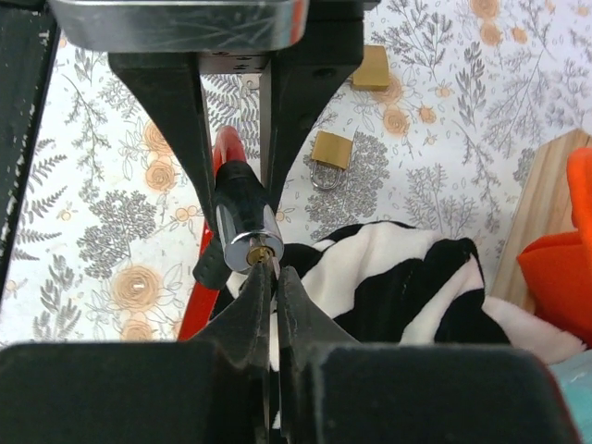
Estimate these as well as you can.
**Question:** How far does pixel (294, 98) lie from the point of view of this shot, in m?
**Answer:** 0.139 m

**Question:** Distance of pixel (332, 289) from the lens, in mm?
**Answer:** 307 mm

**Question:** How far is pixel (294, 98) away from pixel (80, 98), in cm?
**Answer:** 31.9 cm

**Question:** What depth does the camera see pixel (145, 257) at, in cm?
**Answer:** 35.4 cm

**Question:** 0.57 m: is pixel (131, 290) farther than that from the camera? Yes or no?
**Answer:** No

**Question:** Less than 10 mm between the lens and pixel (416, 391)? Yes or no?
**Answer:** No

